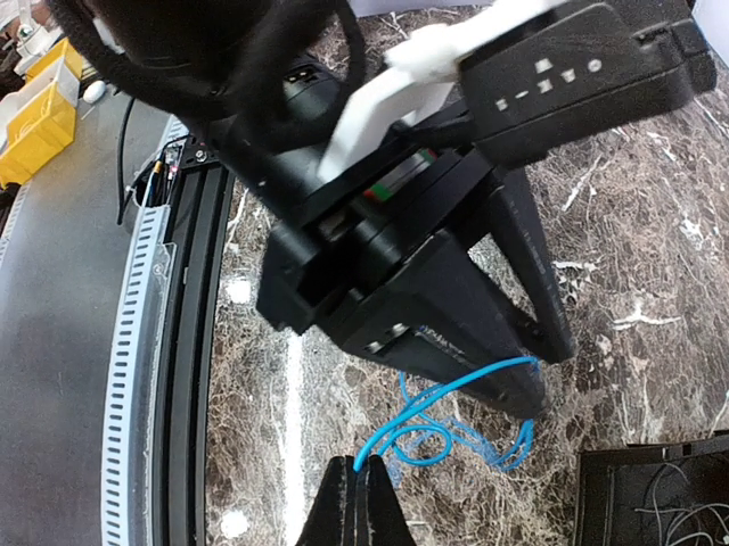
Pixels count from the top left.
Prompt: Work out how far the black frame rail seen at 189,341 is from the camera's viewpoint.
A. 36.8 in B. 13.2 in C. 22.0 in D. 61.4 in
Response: B

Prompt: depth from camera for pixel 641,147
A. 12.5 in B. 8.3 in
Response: A

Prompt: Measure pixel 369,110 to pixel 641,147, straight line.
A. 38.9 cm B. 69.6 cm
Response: A

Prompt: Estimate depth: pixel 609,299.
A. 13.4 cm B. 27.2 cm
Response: B

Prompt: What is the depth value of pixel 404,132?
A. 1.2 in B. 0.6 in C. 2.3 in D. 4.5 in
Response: D

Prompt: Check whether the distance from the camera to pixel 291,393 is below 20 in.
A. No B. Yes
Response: B

